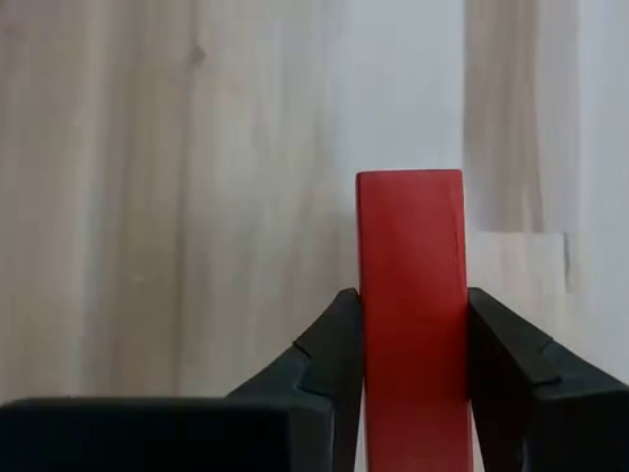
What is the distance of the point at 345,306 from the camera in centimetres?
9.3

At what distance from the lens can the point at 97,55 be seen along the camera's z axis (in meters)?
0.16

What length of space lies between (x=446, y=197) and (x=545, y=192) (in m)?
0.08

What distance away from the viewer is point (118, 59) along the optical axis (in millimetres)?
156

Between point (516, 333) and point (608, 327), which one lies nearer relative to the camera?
point (516, 333)

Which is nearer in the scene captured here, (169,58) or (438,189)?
(438,189)

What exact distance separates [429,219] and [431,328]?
0.90 inches

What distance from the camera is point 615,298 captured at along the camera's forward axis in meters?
0.14

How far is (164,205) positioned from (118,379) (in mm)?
60

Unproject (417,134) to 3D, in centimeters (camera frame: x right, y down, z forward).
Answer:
(3.7, -3.6, 14.8)

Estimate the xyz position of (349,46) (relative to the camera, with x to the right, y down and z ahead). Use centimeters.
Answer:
(1.3, -6.8, 15.2)

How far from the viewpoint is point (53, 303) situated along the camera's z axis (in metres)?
0.15

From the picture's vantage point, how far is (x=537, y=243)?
0.14m

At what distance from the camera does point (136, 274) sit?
0.15m

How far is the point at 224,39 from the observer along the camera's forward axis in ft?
0.51

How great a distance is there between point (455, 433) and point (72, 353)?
127mm

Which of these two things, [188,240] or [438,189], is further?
[188,240]

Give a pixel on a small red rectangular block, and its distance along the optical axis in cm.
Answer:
(413, 283), 8.7 cm
